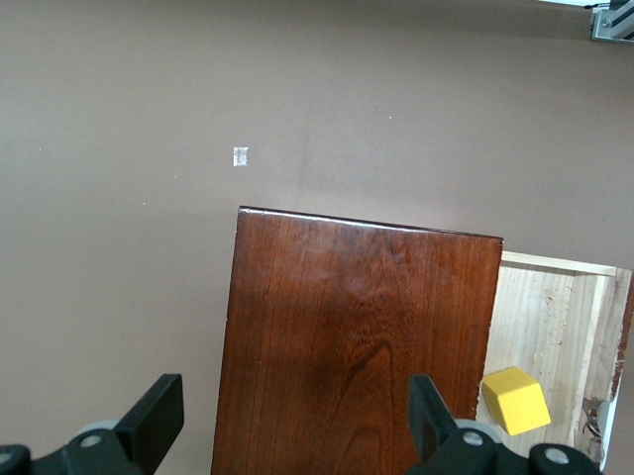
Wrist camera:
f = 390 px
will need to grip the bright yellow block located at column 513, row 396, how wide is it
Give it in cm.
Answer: 6.0 cm
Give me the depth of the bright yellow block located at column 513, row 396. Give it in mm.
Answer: 412 mm
